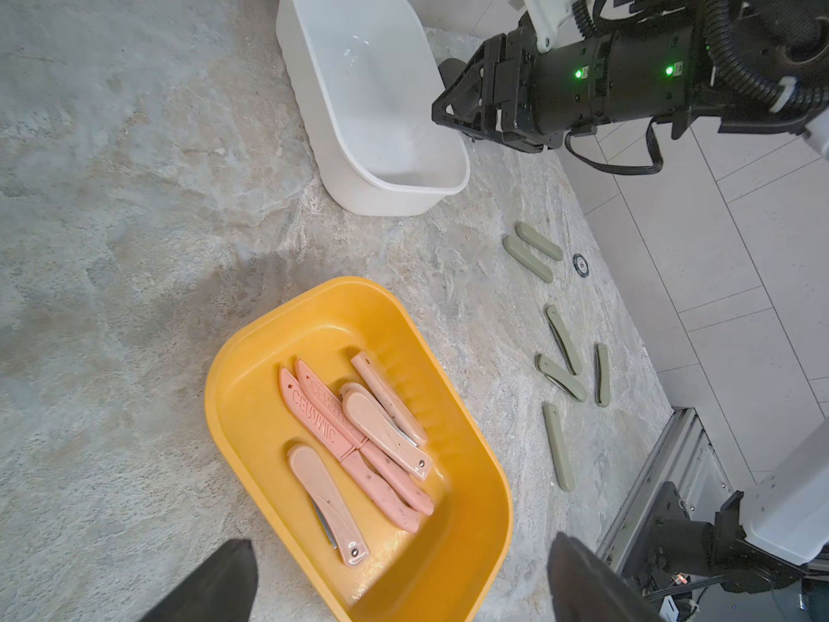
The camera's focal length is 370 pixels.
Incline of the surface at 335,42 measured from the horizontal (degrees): 1°
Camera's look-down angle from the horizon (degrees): 50°
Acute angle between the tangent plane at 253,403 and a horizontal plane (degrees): 3°
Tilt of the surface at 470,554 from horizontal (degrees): 78°
